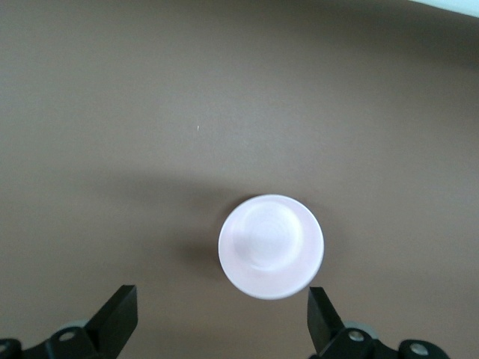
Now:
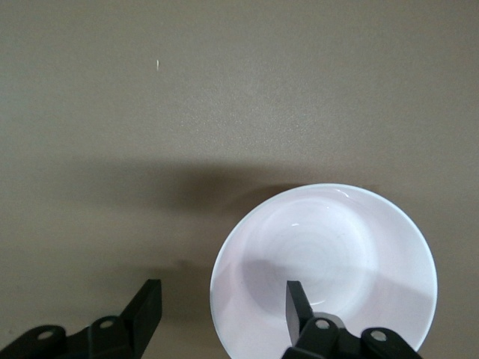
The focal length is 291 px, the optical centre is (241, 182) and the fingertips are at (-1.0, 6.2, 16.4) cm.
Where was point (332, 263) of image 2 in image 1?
[280, 237]
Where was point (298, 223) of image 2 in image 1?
[263, 215]
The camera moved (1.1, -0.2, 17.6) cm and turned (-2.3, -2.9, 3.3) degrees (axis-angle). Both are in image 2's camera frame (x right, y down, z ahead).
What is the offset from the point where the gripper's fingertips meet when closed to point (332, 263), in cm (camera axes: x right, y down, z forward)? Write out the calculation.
Same point in image 1: (280, 237)
Lens distortion: small
With the camera's turn undone = (280, 237) rotated by (2.3, 2.9, -3.3) degrees = (298, 223)
Parallax in y = 223 - 263 = -40 px
Pixels from centre = 223 - 182 = 41 px
Depth = (focal length * move down - pixels from centre * move ahead) / parallax = (291 * (-0.2) - 41 * 17.6) / (-40) = (-58.2 - 721.6) / (-40) = -779.8 / (-40) = 19.5 cm
Right of the camera = (x - centre x) * depth / focal length = (332 - 241) * 19.5 / 291 = 6.1 cm
Down from the camera = (y - centre y) * depth / focal length = (263 - 182) * 19.5 / 291 = 5.4 cm
From the fingertips = (right, down, depth) - fingertips = (6.1, 5.4, 19.5) - (-1.0, 6.2, 16.4) = (7.1, -0.8, 3.1) cm
Between the fingers? no
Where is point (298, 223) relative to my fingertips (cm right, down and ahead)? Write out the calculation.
Same point in image 1: (263, 215)
Lens distortion: small
With the camera's turn undone = (263, 215) rotated by (2.3, 2.9, -3.3) degrees = (279, 202)
Parallax in y = 202 - 223 = -21 px
Pixels from centre = 202 - 182 = 20 px
Depth = (focal length * move down - pixels from centre * move ahead) / parallax = (291 * (-0.2) - 20 * 17.6) / (-21) = (-58.2 - 352) / (-21) = -410.2 / (-21) = 19.5 cm
Right of the camera = (x - centre x) * depth / focal length = (298 - 241) * 19.5 / 291 = 3.8 cm
Down from the camera = (y - centre y) * depth / focal length = (223 - 182) * 19.5 / 291 = 2.7 cm
From the fingertips = (right, down, depth) - fingertips = (3.8, 2.7, 19.5) - (-1.0, 6.2, 16.4) = (4.8, -3.5, 3.1) cm
Between the fingers? no
